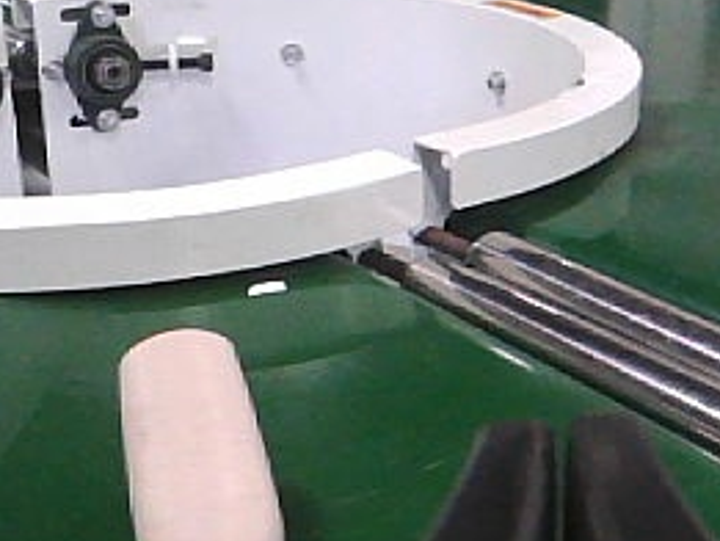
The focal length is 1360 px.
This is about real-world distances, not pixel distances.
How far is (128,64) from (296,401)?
0.65m

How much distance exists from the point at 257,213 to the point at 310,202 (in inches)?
1.04

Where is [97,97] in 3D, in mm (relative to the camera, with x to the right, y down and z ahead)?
(-210, -141, 1144)

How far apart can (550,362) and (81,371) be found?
0.19m

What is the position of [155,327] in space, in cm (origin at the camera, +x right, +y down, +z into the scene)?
(-8.7, 2.4, 61.7)

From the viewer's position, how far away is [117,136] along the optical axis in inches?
45.94

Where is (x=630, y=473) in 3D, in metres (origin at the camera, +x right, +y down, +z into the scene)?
(0.021, 0.016, 0.105)

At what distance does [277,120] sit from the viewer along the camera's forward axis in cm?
117.8

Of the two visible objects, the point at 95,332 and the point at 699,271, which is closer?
the point at 95,332

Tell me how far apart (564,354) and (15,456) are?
220mm

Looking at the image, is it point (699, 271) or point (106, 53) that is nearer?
point (699, 271)

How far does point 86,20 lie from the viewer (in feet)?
3.71

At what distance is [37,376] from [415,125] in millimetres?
603

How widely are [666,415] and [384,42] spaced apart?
0.66 m

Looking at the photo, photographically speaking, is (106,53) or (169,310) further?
(106,53)

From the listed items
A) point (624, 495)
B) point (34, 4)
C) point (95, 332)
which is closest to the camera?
point (624, 495)

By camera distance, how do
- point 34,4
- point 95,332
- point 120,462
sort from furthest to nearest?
point 34,4 > point 95,332 > point 120,462

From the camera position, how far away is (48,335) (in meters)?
0.61

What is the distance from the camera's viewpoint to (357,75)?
1155 millimetres

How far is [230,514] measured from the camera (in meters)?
0.37

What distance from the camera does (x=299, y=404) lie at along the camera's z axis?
0.55m

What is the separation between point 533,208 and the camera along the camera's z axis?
2.494 feet

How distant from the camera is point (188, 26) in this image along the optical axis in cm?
116.3
